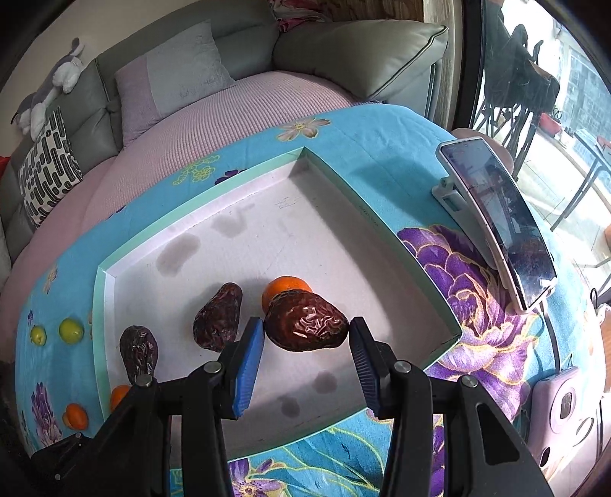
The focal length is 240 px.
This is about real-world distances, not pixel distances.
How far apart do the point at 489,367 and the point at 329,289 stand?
144 millimetres

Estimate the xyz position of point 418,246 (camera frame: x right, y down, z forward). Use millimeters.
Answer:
(96, -14, 179)

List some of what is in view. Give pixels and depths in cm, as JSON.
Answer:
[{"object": "large date", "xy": [306, 326], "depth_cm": 11.3}]

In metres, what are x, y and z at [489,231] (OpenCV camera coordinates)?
(0.147, -0.025, 0.142)

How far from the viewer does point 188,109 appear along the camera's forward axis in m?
0.495

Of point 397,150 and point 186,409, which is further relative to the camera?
point 397,150

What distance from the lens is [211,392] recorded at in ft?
0.209

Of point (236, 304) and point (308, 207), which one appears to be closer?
point (236, 304)

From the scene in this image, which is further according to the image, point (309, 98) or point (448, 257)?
point (309, 98)

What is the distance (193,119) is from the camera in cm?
42.9

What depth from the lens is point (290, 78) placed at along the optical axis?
1.511ft

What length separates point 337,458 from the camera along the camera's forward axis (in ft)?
0.381

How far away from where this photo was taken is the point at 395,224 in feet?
0.645

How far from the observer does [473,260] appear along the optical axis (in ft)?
0.530

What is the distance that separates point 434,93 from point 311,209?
0.516m

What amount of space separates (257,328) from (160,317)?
0.479 feet

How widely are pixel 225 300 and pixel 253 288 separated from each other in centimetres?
3.2

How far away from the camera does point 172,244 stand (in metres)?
0.236
